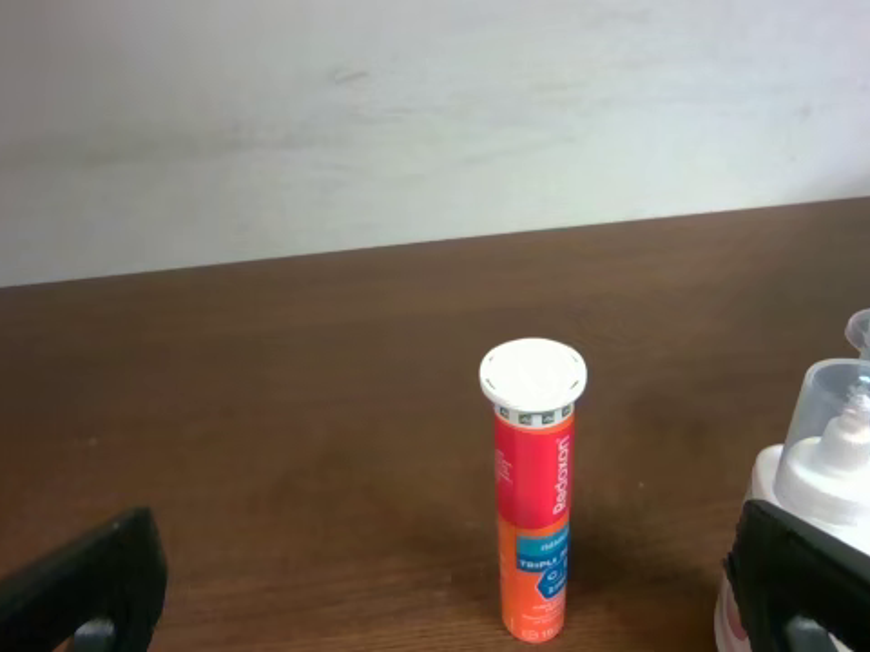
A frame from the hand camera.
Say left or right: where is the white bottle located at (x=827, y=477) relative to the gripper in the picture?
right
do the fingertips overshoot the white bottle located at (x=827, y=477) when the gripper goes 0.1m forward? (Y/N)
Y
